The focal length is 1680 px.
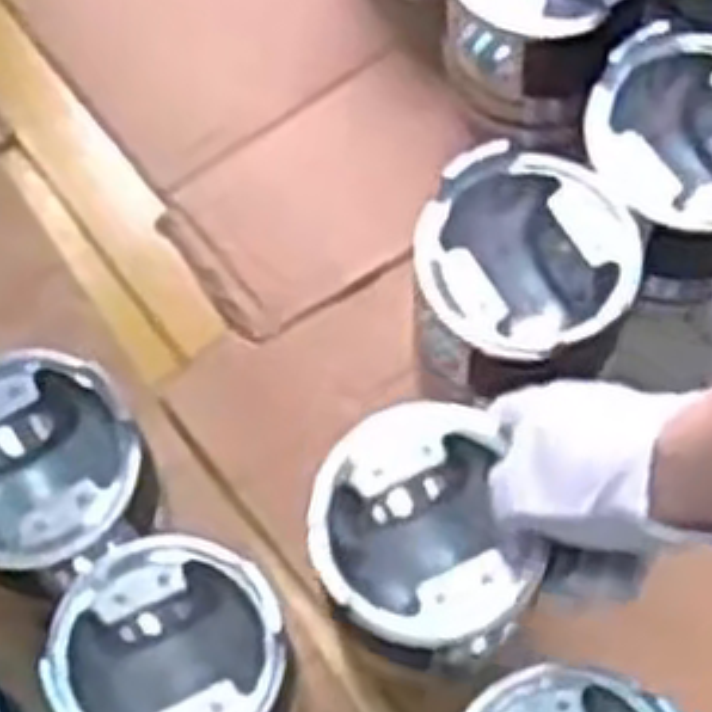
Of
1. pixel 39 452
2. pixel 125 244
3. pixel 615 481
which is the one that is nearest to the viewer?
pixel 615 481

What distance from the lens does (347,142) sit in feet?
2.972

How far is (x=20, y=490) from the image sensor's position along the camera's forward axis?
778 mm

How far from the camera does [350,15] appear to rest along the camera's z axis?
930 millimetres

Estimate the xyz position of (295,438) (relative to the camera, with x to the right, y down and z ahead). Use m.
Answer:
(-0.030, 0.040, 0.822)

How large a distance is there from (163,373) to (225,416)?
44mm

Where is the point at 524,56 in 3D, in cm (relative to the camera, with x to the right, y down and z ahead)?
(8.0, -14.0, 81.8)

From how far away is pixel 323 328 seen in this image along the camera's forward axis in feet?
2.812

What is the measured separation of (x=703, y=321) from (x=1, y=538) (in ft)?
1.182

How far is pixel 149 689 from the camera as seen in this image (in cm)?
74.2

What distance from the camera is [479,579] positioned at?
67.4cm

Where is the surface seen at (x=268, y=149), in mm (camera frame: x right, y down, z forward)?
(-46, -107, 903)

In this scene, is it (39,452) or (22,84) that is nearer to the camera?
(39,452)

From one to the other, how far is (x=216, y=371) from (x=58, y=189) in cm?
13.3

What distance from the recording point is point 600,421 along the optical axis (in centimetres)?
62.9

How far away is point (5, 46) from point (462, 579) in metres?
0.421

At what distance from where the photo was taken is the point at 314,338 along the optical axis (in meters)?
0.855

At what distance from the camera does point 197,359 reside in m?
0.854

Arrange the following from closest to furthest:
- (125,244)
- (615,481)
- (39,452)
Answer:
(615,481) → (39,452) → (125,244)

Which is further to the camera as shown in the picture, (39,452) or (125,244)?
(125,244)

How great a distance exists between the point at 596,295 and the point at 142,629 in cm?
25.7

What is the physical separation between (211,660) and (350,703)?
0.082m

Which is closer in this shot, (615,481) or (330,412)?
(615,481)
